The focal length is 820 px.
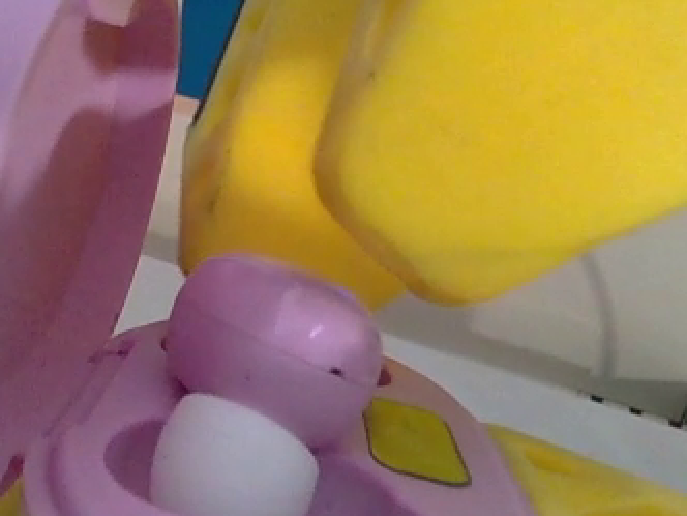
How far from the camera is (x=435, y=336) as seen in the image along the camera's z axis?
74.1cm

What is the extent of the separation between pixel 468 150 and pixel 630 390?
0.710 m

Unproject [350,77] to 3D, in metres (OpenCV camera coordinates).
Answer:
(0.001, -0.013, 0.059)

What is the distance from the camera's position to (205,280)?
0.080 metres

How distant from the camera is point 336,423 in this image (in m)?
0.079

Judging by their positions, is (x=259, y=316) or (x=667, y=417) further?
(x=667, y=417)

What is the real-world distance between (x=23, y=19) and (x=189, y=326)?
0.032 meters

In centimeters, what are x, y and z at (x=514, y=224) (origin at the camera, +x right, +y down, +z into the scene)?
(1.1, -0.2, 5.5)

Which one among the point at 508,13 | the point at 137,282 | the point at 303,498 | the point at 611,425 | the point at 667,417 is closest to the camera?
the point at 508,13

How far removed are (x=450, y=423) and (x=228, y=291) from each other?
0.030 meters

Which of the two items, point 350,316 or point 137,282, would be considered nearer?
point 350,316

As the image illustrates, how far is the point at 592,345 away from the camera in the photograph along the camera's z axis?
0.710 m

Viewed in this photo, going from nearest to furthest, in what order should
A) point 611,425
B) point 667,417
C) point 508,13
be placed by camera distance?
1. point 508,13
2. point 611,425
3. point 667,417

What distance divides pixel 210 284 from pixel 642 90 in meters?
0.044

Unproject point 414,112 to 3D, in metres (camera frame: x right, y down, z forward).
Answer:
(0.005, -0.010, 0.054)

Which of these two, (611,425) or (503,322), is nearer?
(611,425)

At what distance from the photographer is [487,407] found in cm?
60.6

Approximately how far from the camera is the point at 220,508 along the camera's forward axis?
0.070 m

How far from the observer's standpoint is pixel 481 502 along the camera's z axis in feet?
0.255

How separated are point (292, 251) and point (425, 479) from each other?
1.03 inches

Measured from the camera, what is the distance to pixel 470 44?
0.051 meters

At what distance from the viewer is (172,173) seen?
0.760 m
